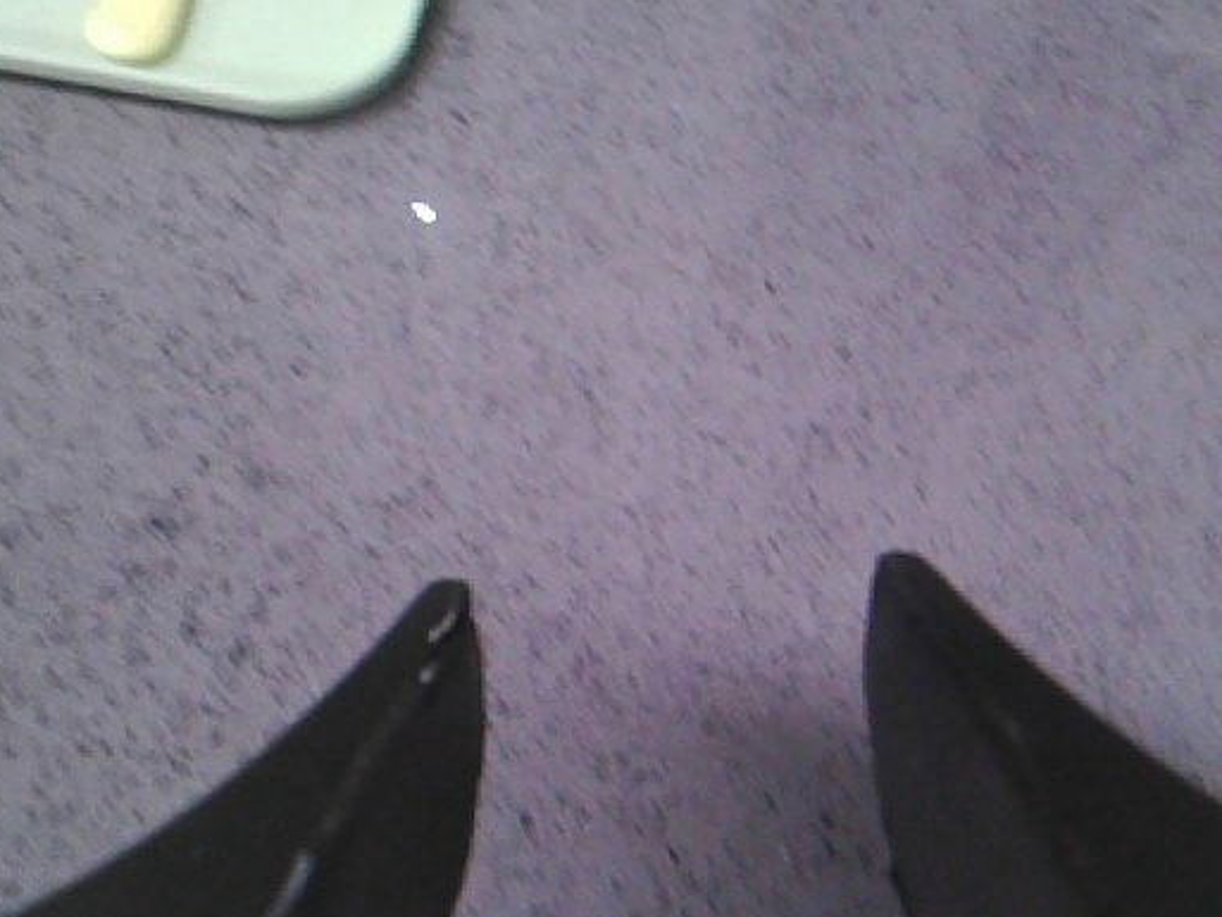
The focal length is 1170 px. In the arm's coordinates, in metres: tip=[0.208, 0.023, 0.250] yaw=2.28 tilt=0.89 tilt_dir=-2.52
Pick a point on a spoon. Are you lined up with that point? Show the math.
Spoon: pixel (136, 17)
Spot straight below the gripper: (622, 843)
Offset right in the picture ≈ -0.133 m
Offset up in the picture ≈ 0.205 m
Picture right, in the arm's axes = (cos(yaw), sin(yaw)) = (cos(2.28), sin(2.28)) = (-0.651, 0.759)
Picture up, in the arm's axes = (-sin(yaw), cos(yaw)) = (-0.759, -0.651)
Move = offset right × picture right + offset up × picture up = -0.133 × (-0.651, 0.759) + 0.205 × (-0.759, -0.651) = (-0.069, -0.234) m
Target = tip + move = (0.208, 0.023) + (-0.069, -0.234) = (0.139, -0.211) m
Distance to move = √((-0.069)² + (-0.234)²) = 0.244 m
Lined up (within 0.02 m)? 0.244 ≥ 0.02, so no
